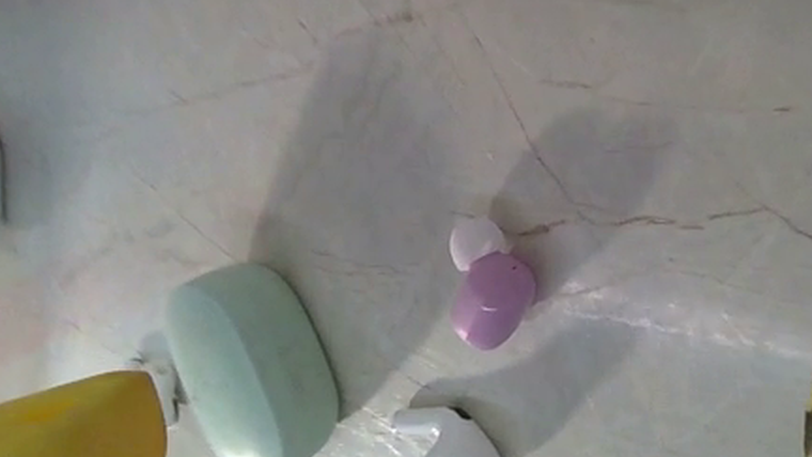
- left/right distance from the fingertips to the tiny glossy lilac plastic earbud near column 499, row 292
Use mm.
- Right by 4 mm
- Along the gripper's pointing direction, how far is the fingertip plane from the tiny glossy lilac plastic earbud near column 499, row 292 (mm)?
- 52 mm
